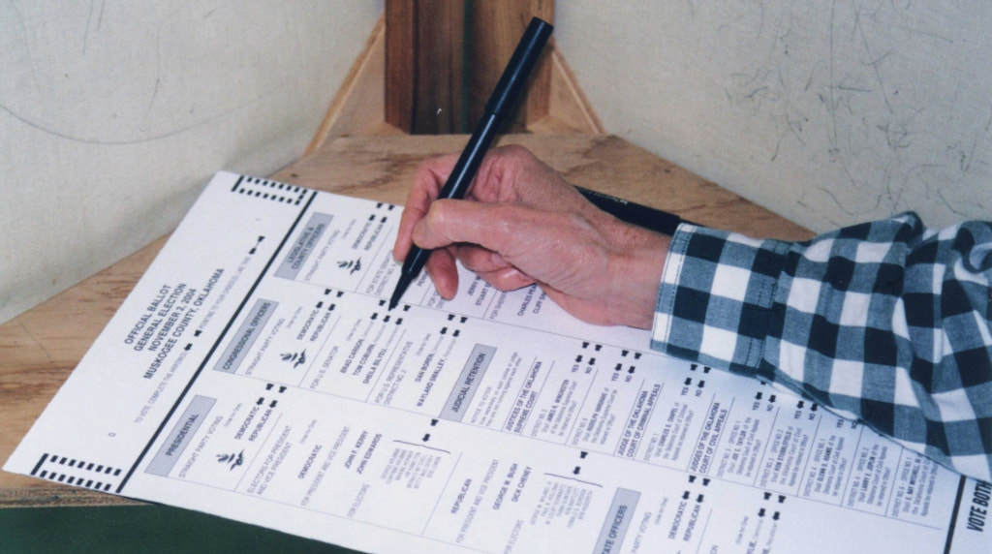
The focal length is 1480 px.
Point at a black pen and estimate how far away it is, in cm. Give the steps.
Location: (482, 137)
Endpoints: (388, 307), (543, 22)
Size in the image = √((543 − 388)² + (307 − 22)²) = 324 px
Real size ≈ 13.6 cm
Depth = focal length × real size ÷ size in the image = 1480 × 13.6 ÷ 324 = 62.1 cm
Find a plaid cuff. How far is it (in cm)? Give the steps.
Location: (717, 297)
Endpoints: (705, 363), (729, 231)
Size in the image = √((729 − 705)² + (363 − 231)²) = 134 px
Real size ≈ 5.3 cm
Depth = focal length × real size ÷ size in the image = 1480 × 5.3 ÷ 134 = 58.5 cm
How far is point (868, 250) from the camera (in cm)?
57.6
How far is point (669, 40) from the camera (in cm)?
67.5
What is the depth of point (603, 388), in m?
0.575
